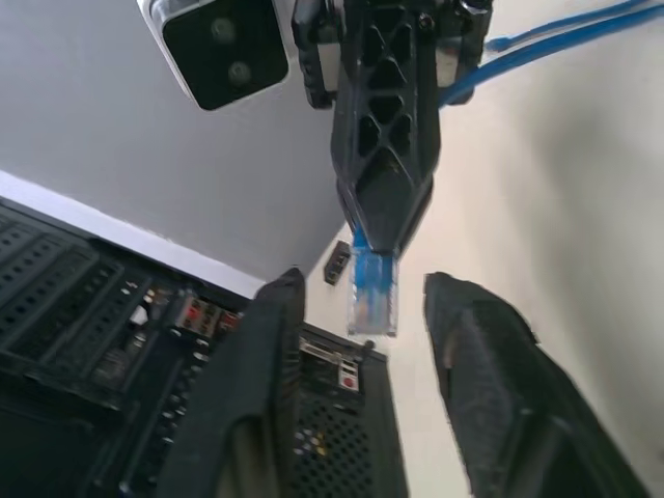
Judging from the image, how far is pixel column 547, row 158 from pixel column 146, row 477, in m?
Straight line: 0.294 metres.
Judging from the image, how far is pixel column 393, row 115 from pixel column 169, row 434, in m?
Straight line: 0.204 metres.
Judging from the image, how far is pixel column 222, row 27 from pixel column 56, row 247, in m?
Straight line: 0.230 metres.
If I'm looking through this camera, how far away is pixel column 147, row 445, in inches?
It's 8.2 inches away.
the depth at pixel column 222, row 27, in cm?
About 13.7 centimetres from the camera.
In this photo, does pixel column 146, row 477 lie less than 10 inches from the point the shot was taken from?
yes
